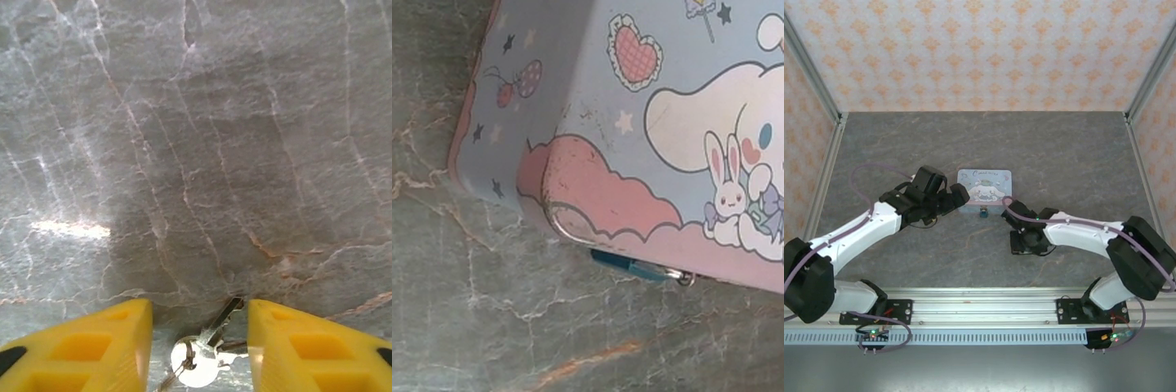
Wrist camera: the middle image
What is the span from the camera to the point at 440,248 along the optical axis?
0.191 meters

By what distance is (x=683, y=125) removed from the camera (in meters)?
0.149

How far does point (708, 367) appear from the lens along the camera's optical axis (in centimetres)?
28.1

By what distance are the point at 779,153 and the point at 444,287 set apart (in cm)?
12.4

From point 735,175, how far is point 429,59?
0.108m

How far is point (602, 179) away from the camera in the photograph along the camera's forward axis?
0.136m

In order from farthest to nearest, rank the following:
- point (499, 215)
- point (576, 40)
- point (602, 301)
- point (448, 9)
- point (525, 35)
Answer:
point (602, 301), point (499, 215), point (448, 9), point (525, 35), point (576, 40)

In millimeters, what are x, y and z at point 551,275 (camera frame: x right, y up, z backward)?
(-15, -32, -220)

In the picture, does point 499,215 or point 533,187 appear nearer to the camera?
point 533,187

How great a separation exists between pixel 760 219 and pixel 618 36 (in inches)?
3.03

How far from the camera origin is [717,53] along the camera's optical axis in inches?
5.99

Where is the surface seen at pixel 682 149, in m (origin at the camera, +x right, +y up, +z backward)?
(0.026, 0.013, -0.150)

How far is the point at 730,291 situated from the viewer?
283 millimetres

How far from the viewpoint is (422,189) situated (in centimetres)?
18.5

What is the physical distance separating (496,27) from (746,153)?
0.093 meters

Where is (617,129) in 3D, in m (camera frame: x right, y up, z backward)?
(0.007, 0.017, -0.136)

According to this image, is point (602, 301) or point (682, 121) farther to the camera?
point (602, 301)

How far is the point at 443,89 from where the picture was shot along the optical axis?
0.184 m

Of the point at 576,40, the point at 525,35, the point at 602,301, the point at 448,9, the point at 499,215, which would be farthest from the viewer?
the point at 602,301

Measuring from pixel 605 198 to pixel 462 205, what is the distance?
7.6 centimetres

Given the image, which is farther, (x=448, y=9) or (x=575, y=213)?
(x=448, y=9)

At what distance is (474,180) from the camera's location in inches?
6.70

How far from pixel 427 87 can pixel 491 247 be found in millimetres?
64
